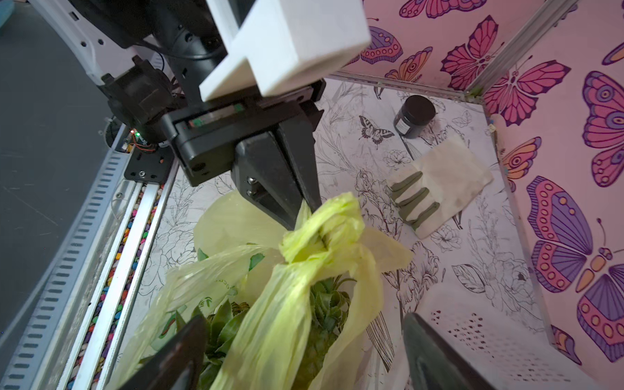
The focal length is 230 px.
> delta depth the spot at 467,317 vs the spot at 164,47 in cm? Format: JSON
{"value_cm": 19.2}
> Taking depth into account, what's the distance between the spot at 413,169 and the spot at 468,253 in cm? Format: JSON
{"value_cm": 18.7}
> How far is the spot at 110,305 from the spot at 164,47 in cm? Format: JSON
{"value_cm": 37.8}
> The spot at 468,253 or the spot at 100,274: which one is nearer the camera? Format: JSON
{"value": "spot at 100,274"}
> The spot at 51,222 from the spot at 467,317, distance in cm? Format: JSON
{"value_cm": 67.2}
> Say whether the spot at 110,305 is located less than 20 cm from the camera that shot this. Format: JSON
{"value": false}
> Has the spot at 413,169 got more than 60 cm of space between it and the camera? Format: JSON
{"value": false}
